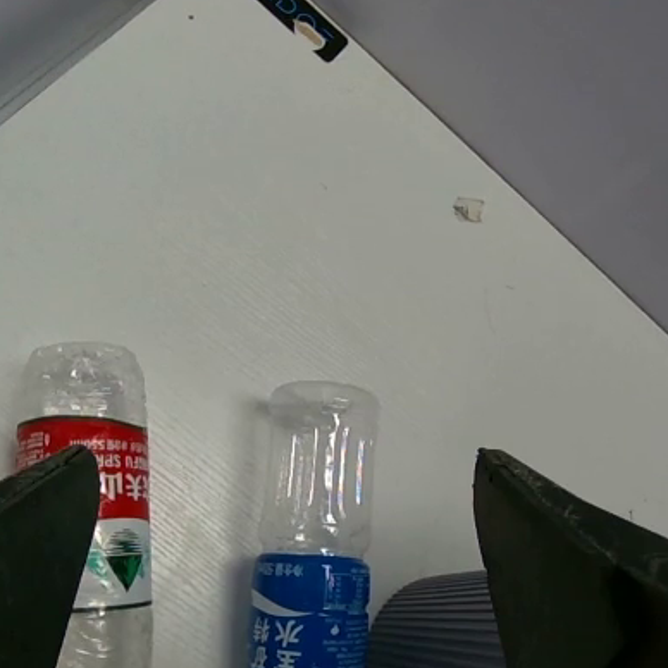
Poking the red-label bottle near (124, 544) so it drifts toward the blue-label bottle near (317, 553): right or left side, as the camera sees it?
left
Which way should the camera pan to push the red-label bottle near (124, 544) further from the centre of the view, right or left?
right
